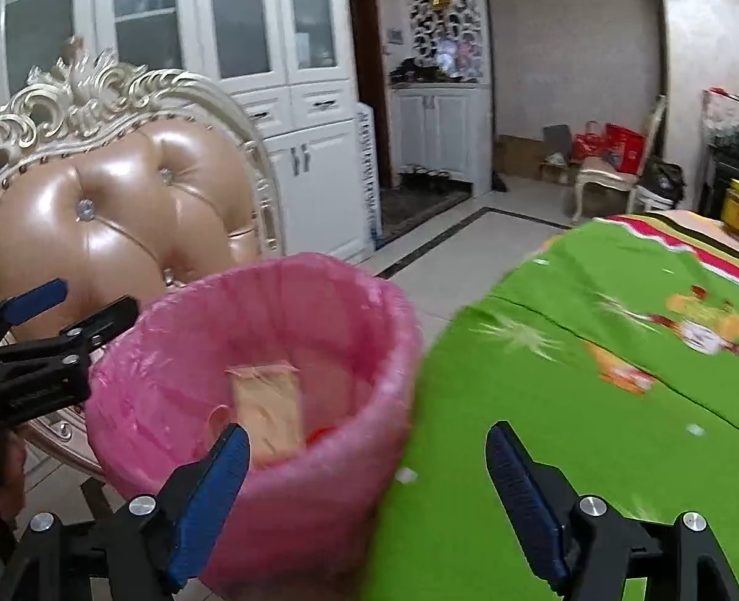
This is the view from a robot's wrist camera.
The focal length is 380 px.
[request] Work out how far the point at (553, 171) is from the green cloth at (612, 418).
a. 220 cm b. 393 cm
[reply] b. 393 cm
[request] depth of the point at (281, 74)
a. 69 cm b. 35 cm c. 18 cm d. 136 cm
[reply] d. 136 cm
[request] At what distance from the camera does the point at (236, 118) appear?
a. 27 cm b. 54 cm
[reply] b. 54 cm
